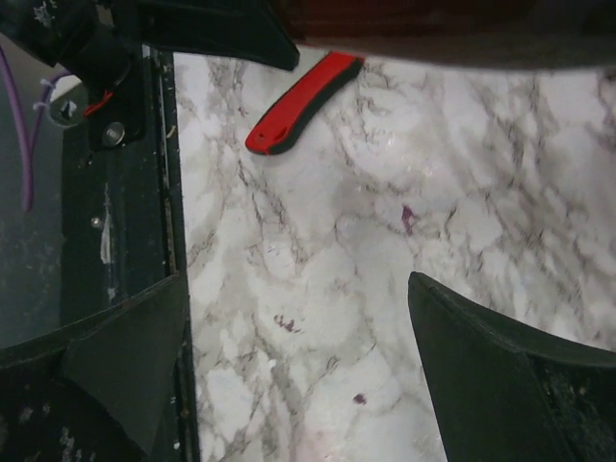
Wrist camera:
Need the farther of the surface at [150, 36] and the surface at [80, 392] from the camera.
surface at [150, 36]
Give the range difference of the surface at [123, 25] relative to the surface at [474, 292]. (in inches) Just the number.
-4.3
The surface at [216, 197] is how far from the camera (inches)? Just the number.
14.6
